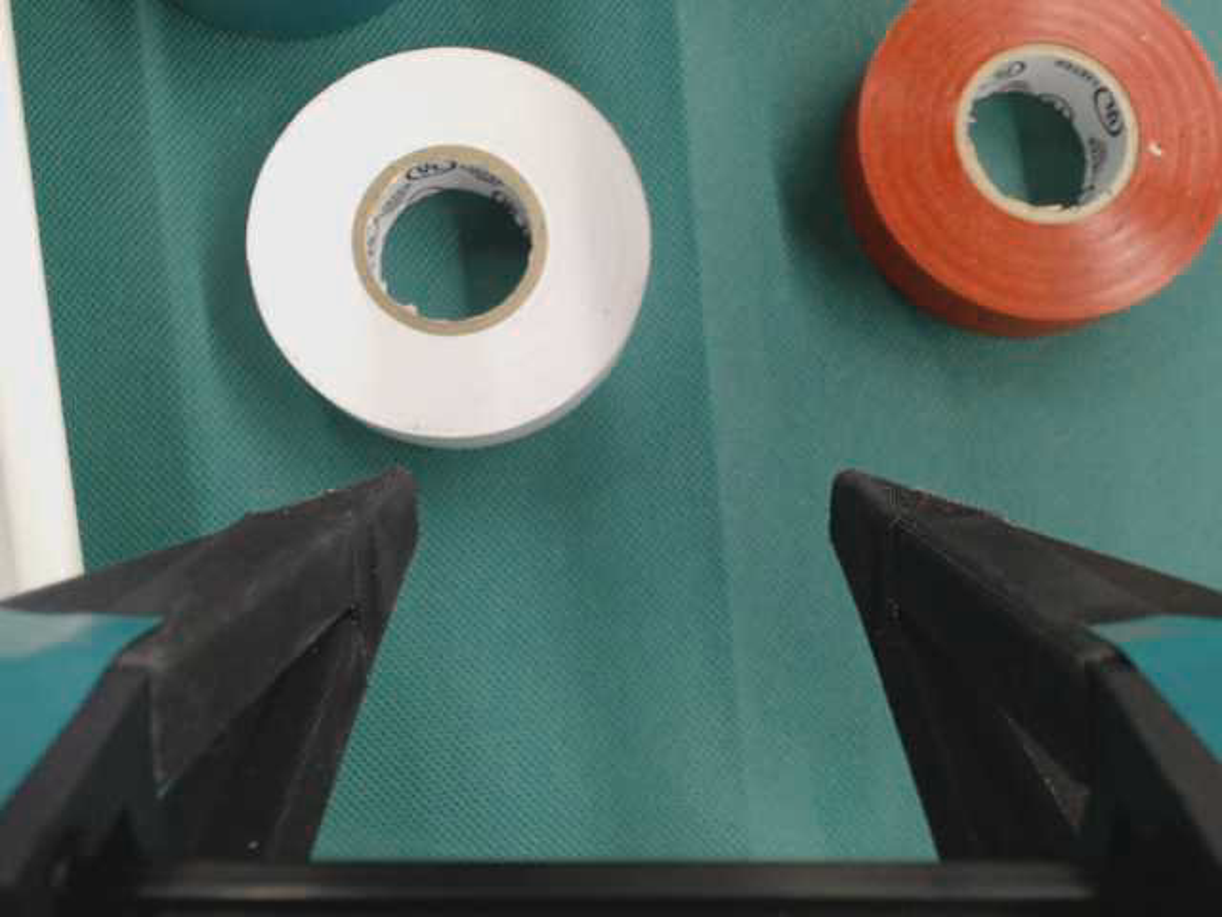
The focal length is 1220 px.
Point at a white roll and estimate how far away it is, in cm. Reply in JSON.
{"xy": [417, 125], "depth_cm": 23.1}
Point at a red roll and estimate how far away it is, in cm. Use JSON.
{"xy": [999, 266], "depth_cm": 23.1}
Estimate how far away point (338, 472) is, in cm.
24.1
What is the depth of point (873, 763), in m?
0.239
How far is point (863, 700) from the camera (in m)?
0.240
